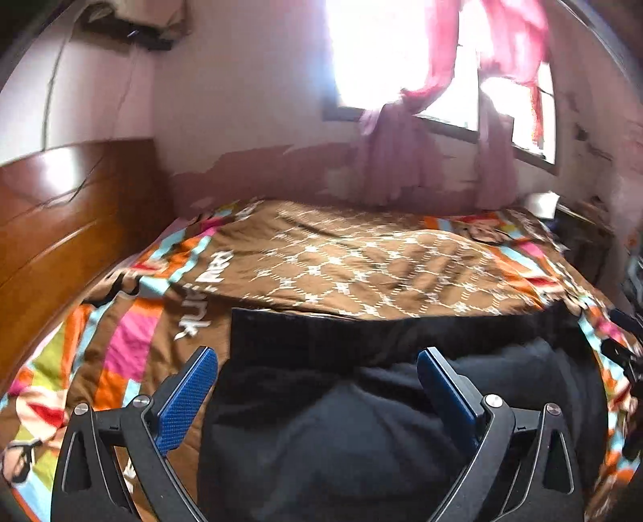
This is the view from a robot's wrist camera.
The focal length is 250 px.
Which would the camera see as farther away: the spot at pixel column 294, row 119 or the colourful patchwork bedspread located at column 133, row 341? The spot at pixel column 294, row 119.
